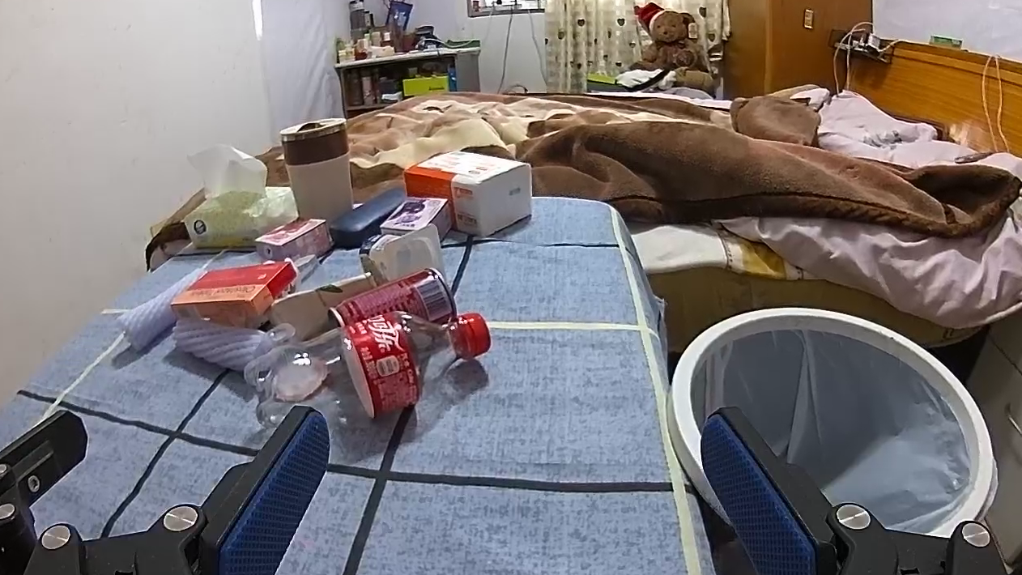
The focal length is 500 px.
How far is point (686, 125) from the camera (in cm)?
81.1
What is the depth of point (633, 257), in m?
0.494
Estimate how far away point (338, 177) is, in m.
0.571
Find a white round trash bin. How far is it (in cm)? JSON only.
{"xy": [852, 402], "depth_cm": 33.5}
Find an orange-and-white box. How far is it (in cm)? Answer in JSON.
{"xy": [487, 189], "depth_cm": 52.2}
